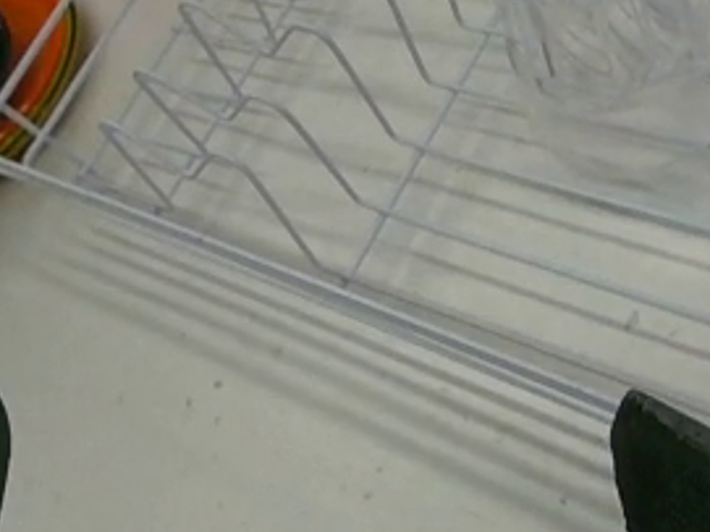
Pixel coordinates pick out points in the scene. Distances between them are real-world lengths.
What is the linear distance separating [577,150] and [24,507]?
0.281 m

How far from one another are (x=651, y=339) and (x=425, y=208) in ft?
0.361

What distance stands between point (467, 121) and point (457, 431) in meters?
0.135

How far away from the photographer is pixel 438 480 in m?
0.371

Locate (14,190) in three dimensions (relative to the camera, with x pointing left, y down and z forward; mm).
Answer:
(185, -41, 551)

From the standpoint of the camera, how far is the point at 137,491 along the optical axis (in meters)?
0.427

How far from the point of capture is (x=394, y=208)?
433 mm

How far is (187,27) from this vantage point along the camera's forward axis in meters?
0.548

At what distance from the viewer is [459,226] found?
414 mm

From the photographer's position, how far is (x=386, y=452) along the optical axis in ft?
1.264

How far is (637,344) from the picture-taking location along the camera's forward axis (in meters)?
0.361

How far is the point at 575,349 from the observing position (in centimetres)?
37.0

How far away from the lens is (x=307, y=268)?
1.440 ft

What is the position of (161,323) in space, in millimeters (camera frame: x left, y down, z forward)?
(88, 26, 462)

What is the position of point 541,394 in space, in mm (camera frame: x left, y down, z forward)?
(-65, 46, 369)

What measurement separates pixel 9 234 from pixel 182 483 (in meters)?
0.193

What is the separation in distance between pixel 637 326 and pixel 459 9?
0.585ft

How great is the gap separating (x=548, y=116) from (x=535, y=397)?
0.387 feet
